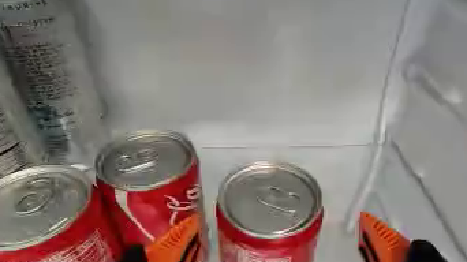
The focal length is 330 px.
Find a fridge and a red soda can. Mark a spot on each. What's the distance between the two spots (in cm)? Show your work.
Fridge: at (448, 21), depth ≈ 28.5 cm
Red soda can: at (148, 171), depth ≈ 17.8 cm
Offset in the image plane ≈ 25.7 cm
Depth offset = 28.5 - 17.8 = 10.7 cm
Total distance = sqrt(offset in the image plane^2 + depth offset^2) = sqrt(25.7^2 + 10.7^2) = 27.8 cm
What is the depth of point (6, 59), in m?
0.23
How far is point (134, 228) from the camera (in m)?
0.18
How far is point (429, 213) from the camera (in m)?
0.31
